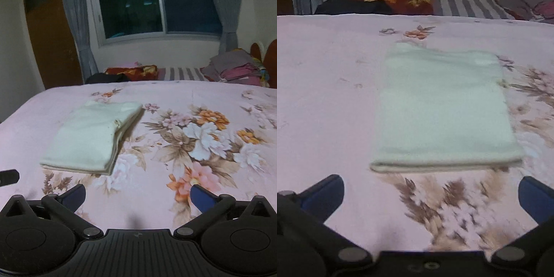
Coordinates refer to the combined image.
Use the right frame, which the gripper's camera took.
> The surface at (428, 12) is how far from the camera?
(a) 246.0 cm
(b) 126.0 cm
(b) 126.0 cm
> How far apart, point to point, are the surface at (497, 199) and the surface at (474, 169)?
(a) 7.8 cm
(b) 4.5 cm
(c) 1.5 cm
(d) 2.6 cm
(b) 4.5 cm
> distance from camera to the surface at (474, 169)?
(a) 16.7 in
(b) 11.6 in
(b) 11.6 in
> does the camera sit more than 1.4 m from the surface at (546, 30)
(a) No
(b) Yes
(a) No
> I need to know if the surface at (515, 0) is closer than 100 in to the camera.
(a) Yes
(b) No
(a) Yes
